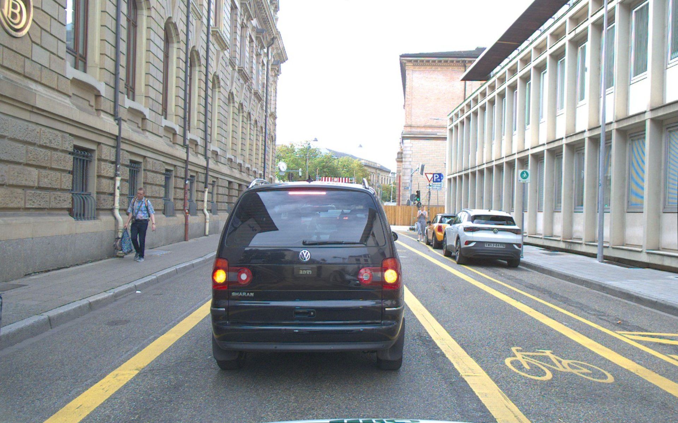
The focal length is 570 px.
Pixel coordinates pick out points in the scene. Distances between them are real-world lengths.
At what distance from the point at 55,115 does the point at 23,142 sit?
1.18m

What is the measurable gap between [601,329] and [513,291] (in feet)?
11.5

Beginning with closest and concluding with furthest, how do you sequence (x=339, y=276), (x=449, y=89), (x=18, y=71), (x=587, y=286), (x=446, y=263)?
(x=339, y=276), (x=18, y=71), (x=587, y=286), (x=446, y=263), (x=449, y=89)

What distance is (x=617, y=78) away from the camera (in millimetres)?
17574

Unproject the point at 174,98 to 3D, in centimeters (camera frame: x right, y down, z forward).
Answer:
(-629, -387, 2112)

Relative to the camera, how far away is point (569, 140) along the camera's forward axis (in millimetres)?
21147

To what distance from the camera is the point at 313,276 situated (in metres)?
4.70

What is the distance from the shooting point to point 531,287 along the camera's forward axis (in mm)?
12088

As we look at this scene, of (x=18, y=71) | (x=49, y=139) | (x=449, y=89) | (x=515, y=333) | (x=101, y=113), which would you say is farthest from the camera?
(x=449, y=89)

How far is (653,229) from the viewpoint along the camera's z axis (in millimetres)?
15612

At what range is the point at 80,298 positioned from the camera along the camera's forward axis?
29.1ft

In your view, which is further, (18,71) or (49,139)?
(49,139)

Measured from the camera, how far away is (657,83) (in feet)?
51.2

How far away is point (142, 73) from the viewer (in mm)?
17628

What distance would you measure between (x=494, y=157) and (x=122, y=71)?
70.0ft

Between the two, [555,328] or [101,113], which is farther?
[101,113]

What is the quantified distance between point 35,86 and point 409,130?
5572 centimetres

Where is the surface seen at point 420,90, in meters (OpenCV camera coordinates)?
(8.58, -12.79, 64.66)

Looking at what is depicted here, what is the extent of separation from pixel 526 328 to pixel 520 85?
21683 millimetres

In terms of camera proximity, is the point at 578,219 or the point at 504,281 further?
the point at 578,219

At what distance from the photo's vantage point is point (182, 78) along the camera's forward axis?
70.5ft

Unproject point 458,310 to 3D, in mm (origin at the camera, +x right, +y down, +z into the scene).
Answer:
(1777, 1517, 8865)

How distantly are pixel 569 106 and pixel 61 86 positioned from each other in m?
17.3
